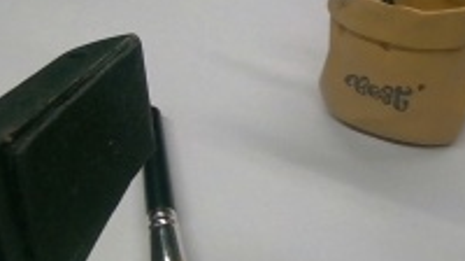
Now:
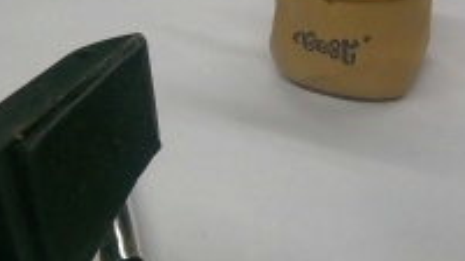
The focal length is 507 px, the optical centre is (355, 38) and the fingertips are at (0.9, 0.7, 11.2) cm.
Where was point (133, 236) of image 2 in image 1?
out of view
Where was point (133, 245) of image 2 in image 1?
out of view
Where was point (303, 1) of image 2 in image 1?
[358, 45]
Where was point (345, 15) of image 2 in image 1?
[400, 62]
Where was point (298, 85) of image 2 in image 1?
[347, 125]
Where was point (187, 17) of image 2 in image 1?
[235, 44]
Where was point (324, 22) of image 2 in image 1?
[378, 67]
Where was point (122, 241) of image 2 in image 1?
out of view
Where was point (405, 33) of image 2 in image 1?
[459, 84]
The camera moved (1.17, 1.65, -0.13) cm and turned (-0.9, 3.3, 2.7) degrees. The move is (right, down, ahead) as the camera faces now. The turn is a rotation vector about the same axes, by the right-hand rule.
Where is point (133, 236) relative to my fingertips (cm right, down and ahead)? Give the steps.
In image 1: out of view, so can't triangulate
Estimated depth ≈ 18.0 cm
Right of the camera = (x - centre x) * depth / focal length = (133 - 355) * 18.0 / 507 = -7.9 cm
Down from the camera = (y - centre y) * depth / focal length = (236 - 38) * 18.0 / 507 = 7.0 cm
From the fingertips = (right, down, depth) - fingertips = (-7.9, 7.0, 18.0) - (0.9, 0.7, 11.2) = (-8.8, 6.3, 6.8) cm
Between the fingers? no
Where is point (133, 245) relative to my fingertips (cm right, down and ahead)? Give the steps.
In image 1: out of view, so can't triangulate
Estimated depth ≈ 17.7 cm
Right of the camera = (x - centre x) * depth / focal length = (133 - 355) * 17.7 / 507 = -7.8 cm
Down from the camera = (y - centre y) * depth / focal length = (245 - 38) * 17.7 / 507 = 7.2 cm
From the fingertips = (right, down, depth) - fingertips = (-7.8, 7.2, 17.7) - (0.9, 0.7, 11.2) = (-8.7, 6.5, 6.5) cm
Between the fingers? no
